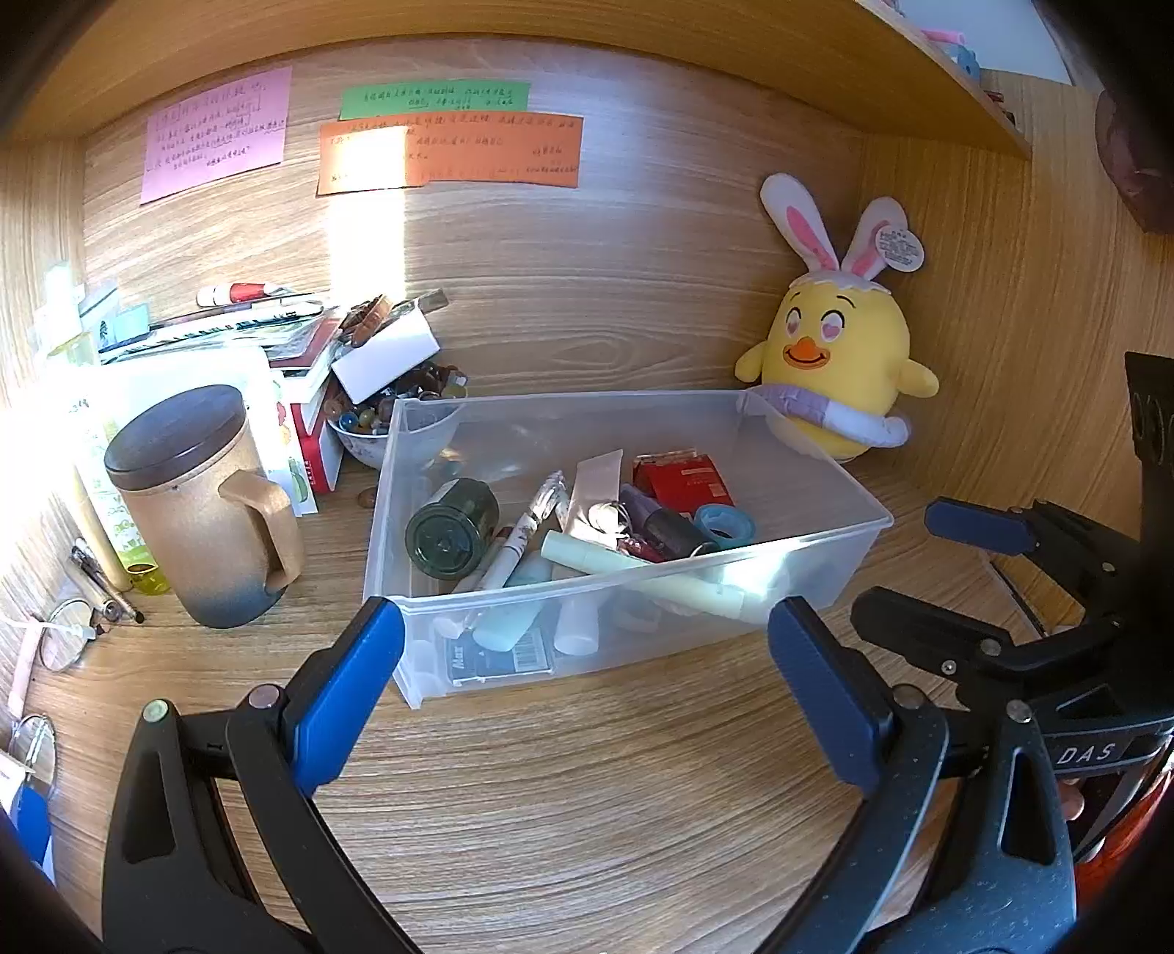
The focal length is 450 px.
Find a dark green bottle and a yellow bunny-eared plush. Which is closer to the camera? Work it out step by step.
Dark green bottle: at (442, 531), depth ≈ 21.2 cm
Yellow bunny-eared plush: at (833, 382), depth ≈ 32.9 cm
Compare the depths: 21.2 < 32.9
Closer to the camera: dark green bottle
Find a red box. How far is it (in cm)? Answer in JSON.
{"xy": [684, 481], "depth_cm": 30.1}
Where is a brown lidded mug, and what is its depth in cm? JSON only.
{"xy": [205, 505], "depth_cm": 15.1}
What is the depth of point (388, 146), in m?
0.248
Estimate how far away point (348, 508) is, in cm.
28.8
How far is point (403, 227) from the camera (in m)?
0.292
